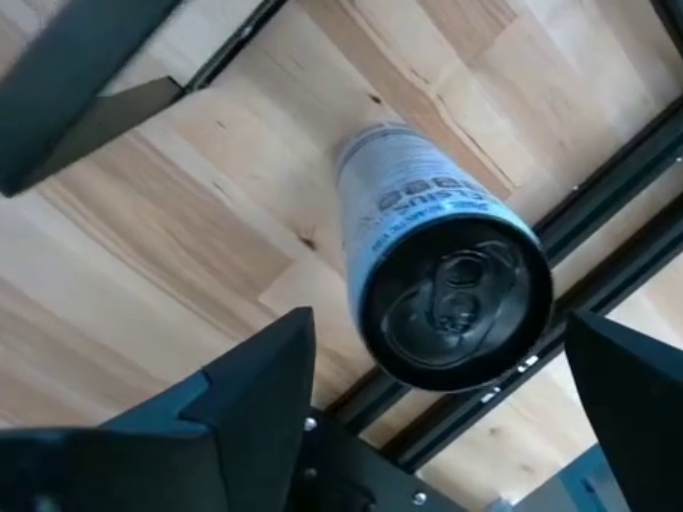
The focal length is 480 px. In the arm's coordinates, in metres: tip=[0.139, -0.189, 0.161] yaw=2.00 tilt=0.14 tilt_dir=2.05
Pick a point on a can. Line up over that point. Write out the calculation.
Can: pixel (446, 261)
Spot straight below the gripper: (435, 288)
Offset right in the picture: about 0.003 m
Offset up in the picture: about 0.007 m
Picture right, in the arm's axes = (cos(yaw), sin(yaw)) = (cos(2.00), sin(2.00)) = (-0.416, 0.909)
Picture up, in the arm's axes = (-sin(yaw), cos(yaw)) = (-0.909, -0.416)
Move = offset right * picture right + offset up * picture up = 0.003 * (-0.416, 0.909) + 0.007 * (-0.909, -0.416) = (-0.008, 0.000) m
New position = tip + move = (0.139, -0.189) + (-0.008, 0.000) = (0.131, -0.189) m
Distance to move = sqrt((-0.008)^2 + 0.000^2) = 0.008 m
Lined up to begin with (within 0.02 m)? 0.008 < 0.02, so yes
